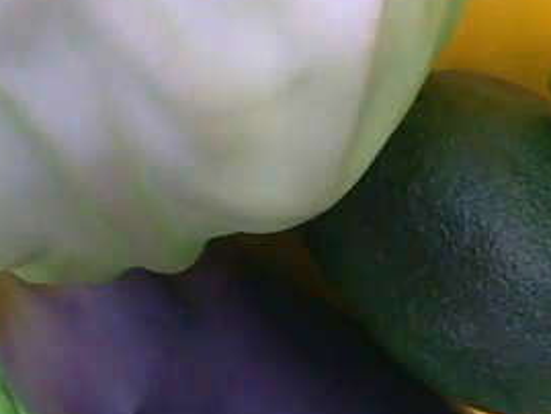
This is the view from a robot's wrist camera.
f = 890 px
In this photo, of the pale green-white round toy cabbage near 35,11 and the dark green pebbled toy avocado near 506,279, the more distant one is the dark green pebbled toy avocado.
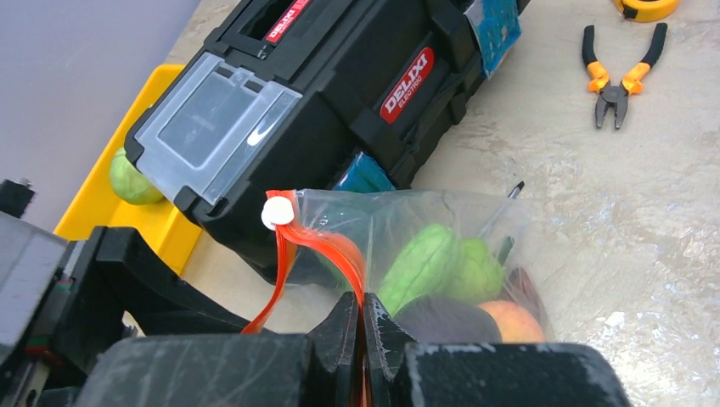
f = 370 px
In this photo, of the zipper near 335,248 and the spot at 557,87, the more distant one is the spot at 557,87.
